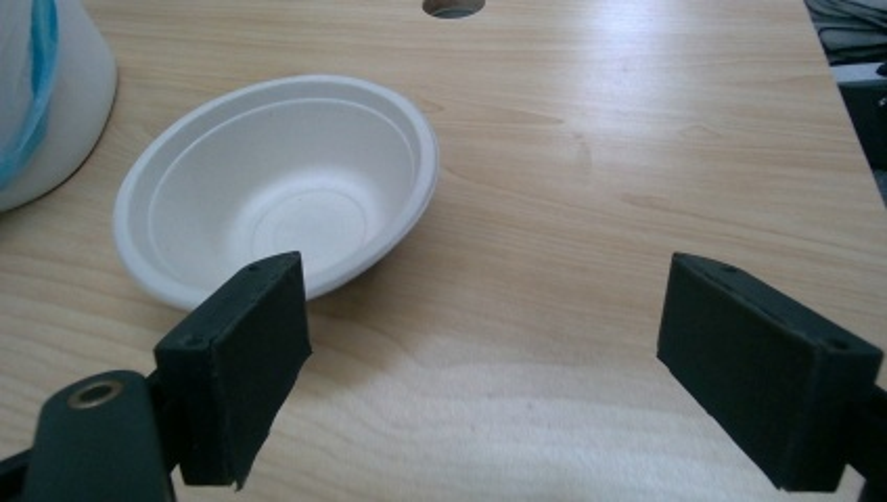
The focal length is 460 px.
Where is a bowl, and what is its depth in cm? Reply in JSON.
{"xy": [293, 168], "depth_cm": 24.0}
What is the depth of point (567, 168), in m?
0.24
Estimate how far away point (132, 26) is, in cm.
36.7
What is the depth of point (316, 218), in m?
0.23
